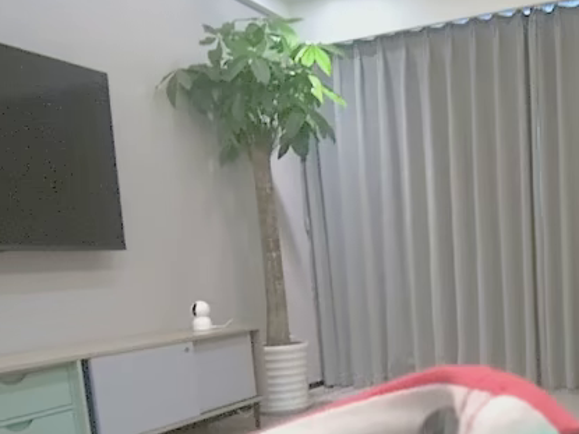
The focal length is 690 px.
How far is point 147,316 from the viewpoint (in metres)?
3.304

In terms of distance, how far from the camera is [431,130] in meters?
4.061

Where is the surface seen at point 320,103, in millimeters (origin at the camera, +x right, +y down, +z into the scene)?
(166, -548, 3676)

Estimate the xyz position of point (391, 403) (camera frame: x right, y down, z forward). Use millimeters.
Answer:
(15, 28, 102)

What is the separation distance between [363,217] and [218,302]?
1073 millimetres

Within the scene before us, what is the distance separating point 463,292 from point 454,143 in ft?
2.774

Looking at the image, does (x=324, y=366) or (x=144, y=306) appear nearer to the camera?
(x=144, y=306)

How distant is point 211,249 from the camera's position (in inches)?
145.95

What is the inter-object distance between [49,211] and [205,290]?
3.145ft

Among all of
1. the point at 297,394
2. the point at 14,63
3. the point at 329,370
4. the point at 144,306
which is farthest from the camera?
the point at 329,370

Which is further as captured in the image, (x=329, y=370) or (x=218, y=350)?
(x=329, y=370)

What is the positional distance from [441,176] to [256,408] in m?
1.681

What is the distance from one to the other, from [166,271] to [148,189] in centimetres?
37.3

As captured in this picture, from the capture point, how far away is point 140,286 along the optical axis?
3.305 m

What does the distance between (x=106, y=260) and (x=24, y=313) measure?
1.455 ft

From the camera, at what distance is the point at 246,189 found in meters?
4.001

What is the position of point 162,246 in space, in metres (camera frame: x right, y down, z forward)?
(-0.567, 0.151, 3.457)

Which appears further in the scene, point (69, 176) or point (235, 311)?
point (235, 311)

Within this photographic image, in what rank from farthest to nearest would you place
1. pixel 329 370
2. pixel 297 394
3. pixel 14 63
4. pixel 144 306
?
pixel 329 370 > pixel 297 394 > pixel 144 306 > pixel 14 63

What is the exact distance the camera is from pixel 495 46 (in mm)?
3890

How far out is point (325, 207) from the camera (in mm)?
4410

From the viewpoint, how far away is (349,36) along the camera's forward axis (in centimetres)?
431.0

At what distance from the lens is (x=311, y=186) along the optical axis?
4.464 meters
